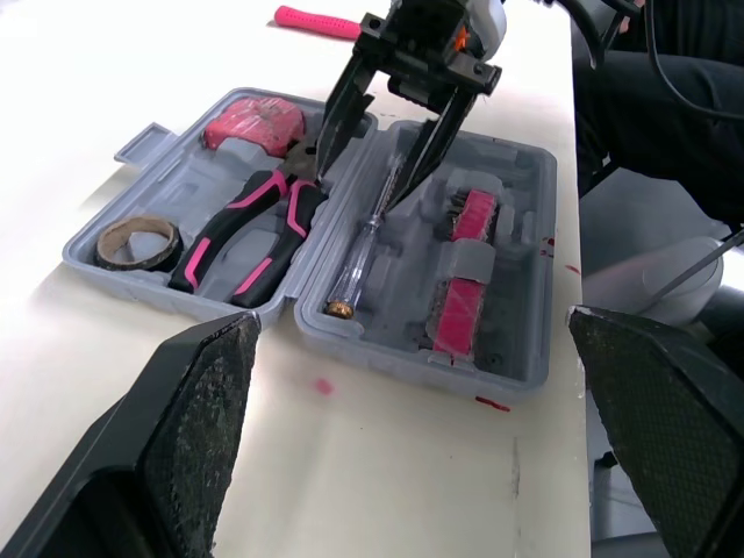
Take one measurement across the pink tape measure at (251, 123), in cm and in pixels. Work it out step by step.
Actual span ≈ 6.3 cm
Opposite edges: (212, 119), (305, 130)
Span in the image = √((305 - 212)² + (130 - 119)²) = 94 px
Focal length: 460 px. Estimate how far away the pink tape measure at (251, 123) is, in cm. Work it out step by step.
Distance from the camera = focal length × actual span / span in the image = 460 × 6.3 / 94 = 30.8 cm
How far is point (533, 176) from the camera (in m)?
0.304
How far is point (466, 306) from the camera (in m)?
0.222
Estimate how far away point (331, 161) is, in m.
0.271
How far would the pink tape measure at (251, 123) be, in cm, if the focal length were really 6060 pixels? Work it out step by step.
Distance from the camera = focal length × actual span / span in the image = 6060 × 6.3 / 94 = 406.1 cm
